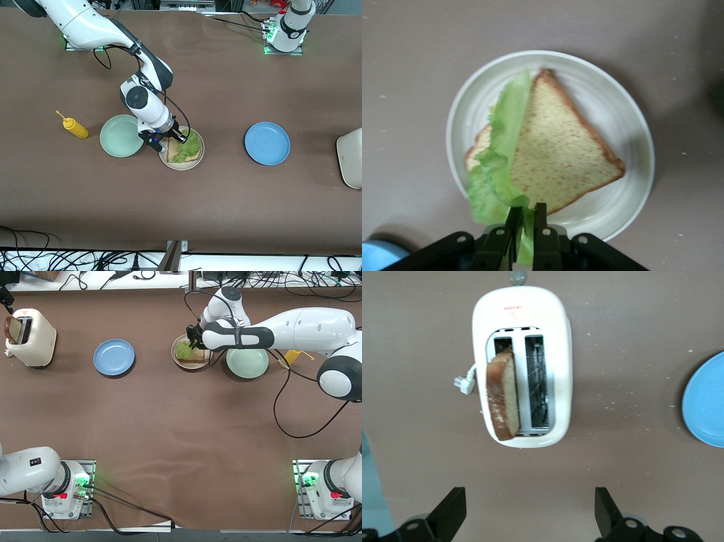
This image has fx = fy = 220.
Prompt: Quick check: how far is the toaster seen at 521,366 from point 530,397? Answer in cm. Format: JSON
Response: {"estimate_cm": 4.5}

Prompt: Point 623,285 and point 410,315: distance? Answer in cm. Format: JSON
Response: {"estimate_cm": 42.5}

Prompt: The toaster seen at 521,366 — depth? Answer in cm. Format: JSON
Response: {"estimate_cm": 29.5}

